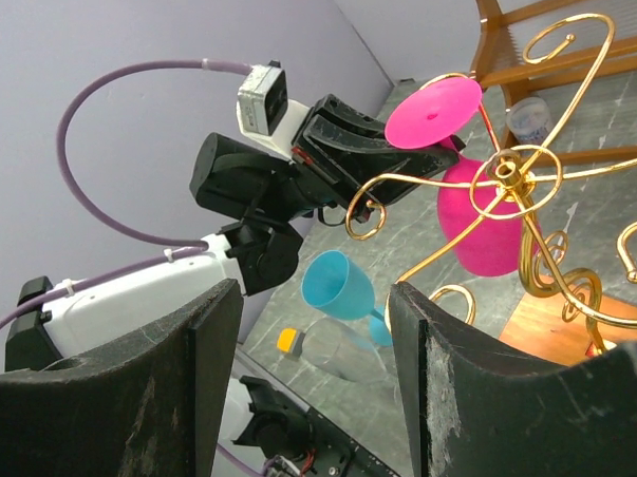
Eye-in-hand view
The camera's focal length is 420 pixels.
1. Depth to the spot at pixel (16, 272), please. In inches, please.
24.7
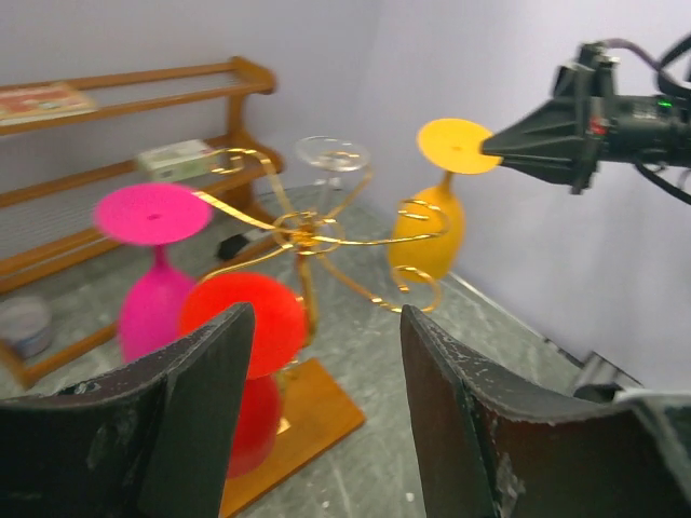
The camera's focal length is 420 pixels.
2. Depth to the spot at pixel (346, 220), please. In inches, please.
38.0
